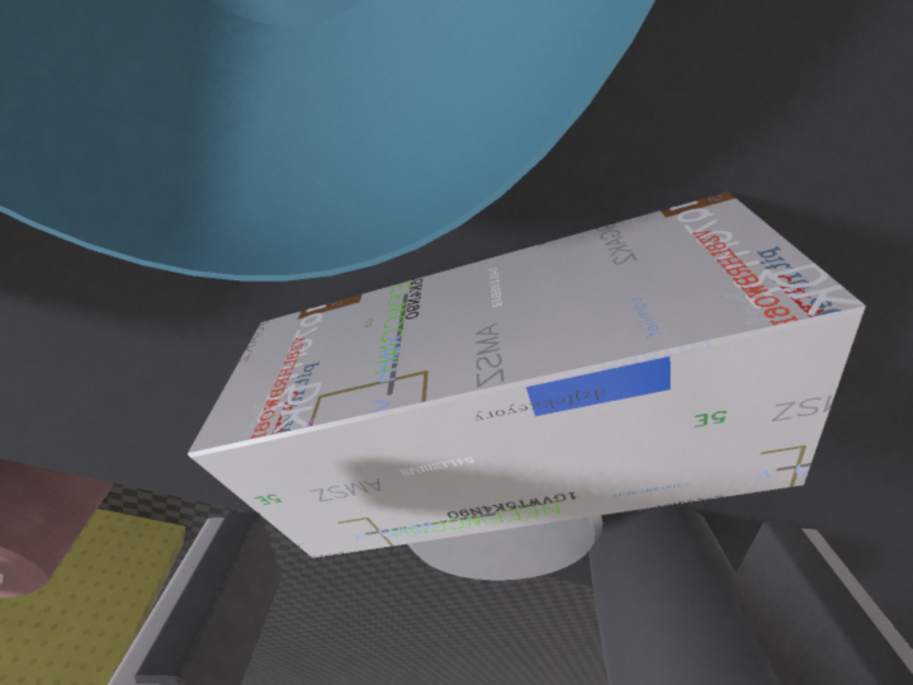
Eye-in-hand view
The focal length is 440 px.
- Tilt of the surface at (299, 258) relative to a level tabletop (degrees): 85
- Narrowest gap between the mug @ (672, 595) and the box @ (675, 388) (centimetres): 10.3
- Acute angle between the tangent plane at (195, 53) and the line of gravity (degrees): 57
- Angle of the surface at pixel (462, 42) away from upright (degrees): 48
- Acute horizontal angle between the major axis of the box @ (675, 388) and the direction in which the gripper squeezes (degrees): 18
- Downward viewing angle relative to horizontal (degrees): 50
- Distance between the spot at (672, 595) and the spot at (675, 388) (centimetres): 15.4
